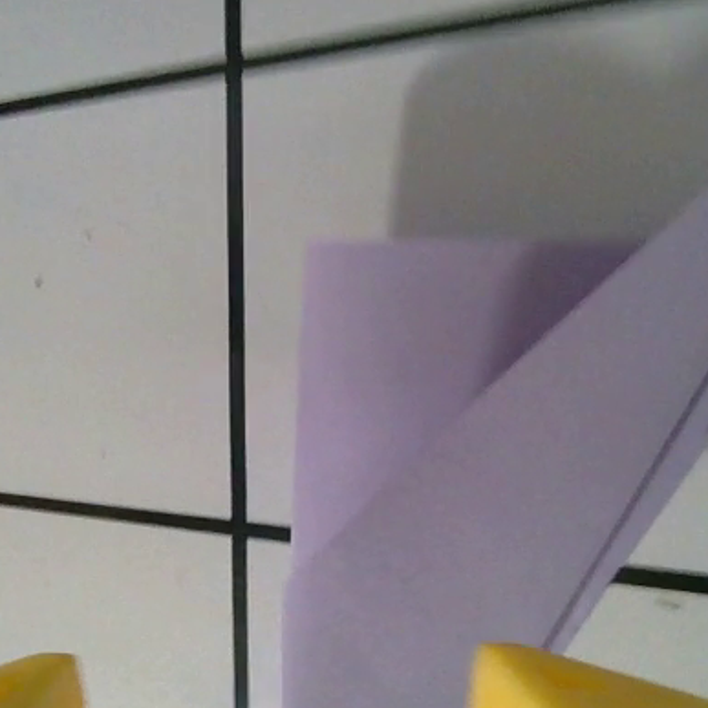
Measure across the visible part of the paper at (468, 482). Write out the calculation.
Actual span ≈ 7.2 cm
Endpoints: (300, 364), (609, 580)
Apparent span = √((609 - 300)² + (580 - 364)²) = 377 px
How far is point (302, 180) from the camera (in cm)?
14.8
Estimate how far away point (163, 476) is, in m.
0.172
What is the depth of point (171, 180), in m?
0.161
